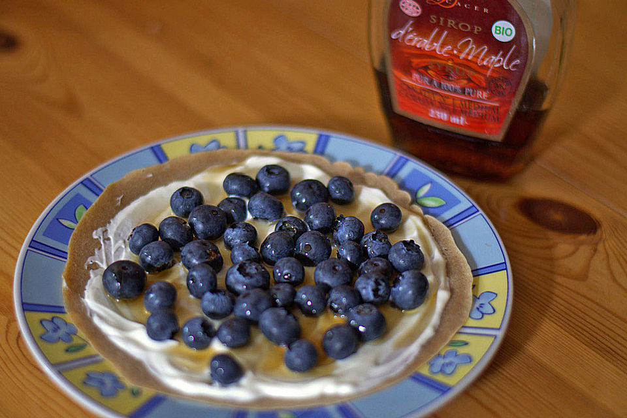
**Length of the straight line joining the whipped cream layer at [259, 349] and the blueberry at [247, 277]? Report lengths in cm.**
2.6 cm

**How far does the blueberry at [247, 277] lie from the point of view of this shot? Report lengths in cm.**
31.5 cm

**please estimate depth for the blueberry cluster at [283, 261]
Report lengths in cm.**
32.2 cm

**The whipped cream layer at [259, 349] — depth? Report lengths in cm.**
30.5 cm

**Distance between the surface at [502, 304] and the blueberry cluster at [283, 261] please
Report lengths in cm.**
7.9 cm

